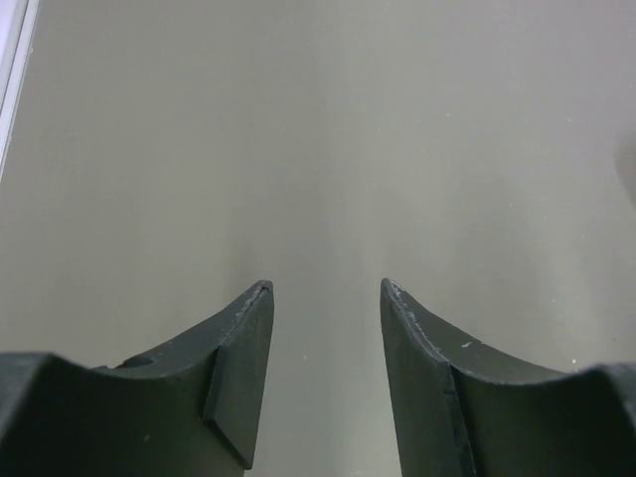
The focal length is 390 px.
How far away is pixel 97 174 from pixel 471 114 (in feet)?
1.088

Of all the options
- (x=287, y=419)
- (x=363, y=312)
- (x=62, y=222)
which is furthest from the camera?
(x=62, y=222)

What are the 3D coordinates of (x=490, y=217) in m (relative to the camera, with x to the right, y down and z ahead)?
(0.138, -0.018, 0.318)

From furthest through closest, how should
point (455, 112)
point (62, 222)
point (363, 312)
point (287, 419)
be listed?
1. point (455, 112)
2. point (62, 222)
3. point (363, 312)
4. point (287, 419)

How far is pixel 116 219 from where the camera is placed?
1.031 ft

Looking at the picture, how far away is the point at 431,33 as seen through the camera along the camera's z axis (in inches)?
14.96

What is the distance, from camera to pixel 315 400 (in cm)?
27.2

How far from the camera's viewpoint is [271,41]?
0.374 meters

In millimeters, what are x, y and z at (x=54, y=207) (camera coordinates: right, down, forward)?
(-222, -26, 317)

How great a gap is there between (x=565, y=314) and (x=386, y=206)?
160 millimetres

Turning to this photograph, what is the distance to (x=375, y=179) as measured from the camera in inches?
12.91

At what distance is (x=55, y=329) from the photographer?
28.6 cm

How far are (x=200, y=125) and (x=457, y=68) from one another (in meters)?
0.246

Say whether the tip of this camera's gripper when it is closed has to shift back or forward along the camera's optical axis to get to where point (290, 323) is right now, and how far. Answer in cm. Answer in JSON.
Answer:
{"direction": "forward", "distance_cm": 14.0}

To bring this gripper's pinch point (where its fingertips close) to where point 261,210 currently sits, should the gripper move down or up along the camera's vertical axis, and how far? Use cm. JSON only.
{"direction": "up", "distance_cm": 4.3}

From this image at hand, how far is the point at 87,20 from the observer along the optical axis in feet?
1.253

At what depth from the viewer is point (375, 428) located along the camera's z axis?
0.267 meters

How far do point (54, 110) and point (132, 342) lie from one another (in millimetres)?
228

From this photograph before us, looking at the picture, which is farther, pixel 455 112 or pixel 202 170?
pixel 455 112

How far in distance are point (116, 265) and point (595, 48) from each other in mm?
482

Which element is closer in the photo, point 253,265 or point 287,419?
point 287,419

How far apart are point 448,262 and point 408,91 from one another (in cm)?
16.4

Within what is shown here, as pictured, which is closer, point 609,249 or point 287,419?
point 287,419

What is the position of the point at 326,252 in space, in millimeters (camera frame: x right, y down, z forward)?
(3, 11, 307)

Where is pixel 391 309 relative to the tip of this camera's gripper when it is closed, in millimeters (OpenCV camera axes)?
(20, 3, -29)

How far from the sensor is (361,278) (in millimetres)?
301

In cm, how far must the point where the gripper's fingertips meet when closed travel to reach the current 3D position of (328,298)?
14.9
